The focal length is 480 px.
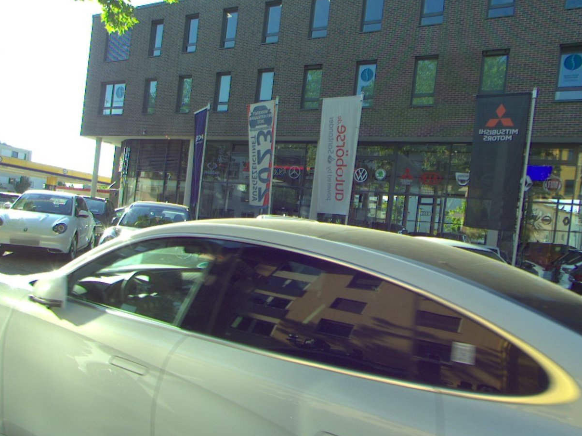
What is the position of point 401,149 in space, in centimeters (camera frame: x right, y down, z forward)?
(539, -323, 2419)

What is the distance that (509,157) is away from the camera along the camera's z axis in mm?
14584

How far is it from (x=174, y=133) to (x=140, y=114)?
291 centimetres

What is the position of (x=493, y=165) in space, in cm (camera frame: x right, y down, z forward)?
(596, -149, 1476)

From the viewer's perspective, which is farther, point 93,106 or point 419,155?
point 93,106

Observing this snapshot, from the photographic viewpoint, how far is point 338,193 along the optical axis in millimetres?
17039

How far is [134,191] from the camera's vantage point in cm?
3215

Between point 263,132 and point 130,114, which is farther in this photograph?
point 130,114

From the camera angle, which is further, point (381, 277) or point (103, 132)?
point (103, 132)

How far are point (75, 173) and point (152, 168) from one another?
91.1 feet

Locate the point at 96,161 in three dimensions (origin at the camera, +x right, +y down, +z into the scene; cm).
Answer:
(-1202, -335, 2850)

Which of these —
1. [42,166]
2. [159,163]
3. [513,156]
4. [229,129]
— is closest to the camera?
[513,156]

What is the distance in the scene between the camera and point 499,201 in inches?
575

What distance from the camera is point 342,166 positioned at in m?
16.9

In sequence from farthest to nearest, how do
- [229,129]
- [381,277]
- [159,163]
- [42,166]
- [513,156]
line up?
[42,166] → [159,163] → [229,129] → [513,156] → [381,277]

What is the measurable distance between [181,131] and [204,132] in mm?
5951

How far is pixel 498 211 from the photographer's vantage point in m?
14.6

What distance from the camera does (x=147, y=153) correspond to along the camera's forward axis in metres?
27.3

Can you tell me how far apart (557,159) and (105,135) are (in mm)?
23389

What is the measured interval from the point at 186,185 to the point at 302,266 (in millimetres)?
24127

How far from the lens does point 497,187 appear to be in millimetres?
14607

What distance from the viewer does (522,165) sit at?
14.6 meters

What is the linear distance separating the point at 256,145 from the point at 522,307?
57.6 feet
